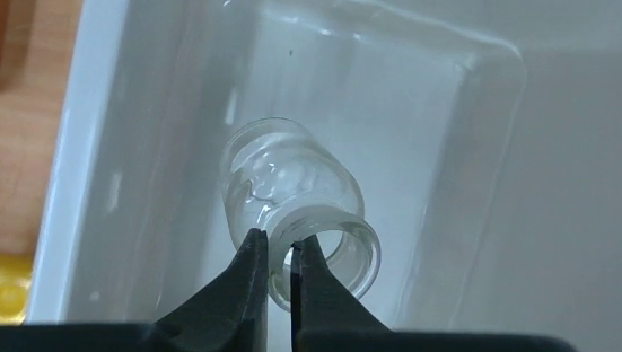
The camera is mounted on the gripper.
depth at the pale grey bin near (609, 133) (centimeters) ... 20.3
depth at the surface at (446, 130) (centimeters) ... 29.5
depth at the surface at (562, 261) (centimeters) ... 21.4
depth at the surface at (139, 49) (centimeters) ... 14.4
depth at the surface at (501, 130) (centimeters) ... 26.4
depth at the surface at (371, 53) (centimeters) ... 27.8
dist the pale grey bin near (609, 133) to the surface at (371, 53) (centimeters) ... 12.8
